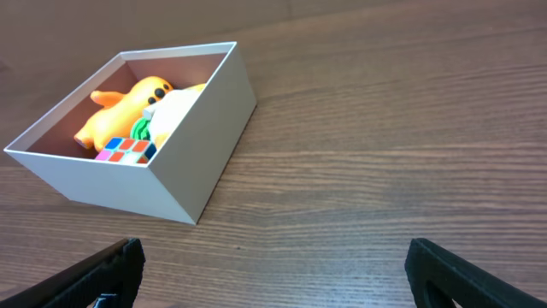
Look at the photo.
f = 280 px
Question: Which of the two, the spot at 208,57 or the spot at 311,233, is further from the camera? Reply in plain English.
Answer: From the camera's viewpoint, the farther of the spot at 208,57 and the spot at 311,233 is the spot at 208,57.

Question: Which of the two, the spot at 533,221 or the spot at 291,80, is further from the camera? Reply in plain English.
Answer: From the camera's viewpoint, the farther of the spot at 533,221 and the spot at 291,80 is the spot at 291,80.

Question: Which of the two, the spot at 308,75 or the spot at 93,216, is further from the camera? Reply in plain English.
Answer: From the camera's viewpoint, the farther of the spot at 308,75 and the spot at 93,216 is the spot at 308,75.

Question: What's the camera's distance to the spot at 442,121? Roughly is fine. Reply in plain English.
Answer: From the lens, the spot at 442,121 is about 29 cm away.

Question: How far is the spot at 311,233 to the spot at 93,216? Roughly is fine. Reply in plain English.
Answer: The straight-line distance between the spot at 311,233 and the spot at 93,216 is 25 cm.

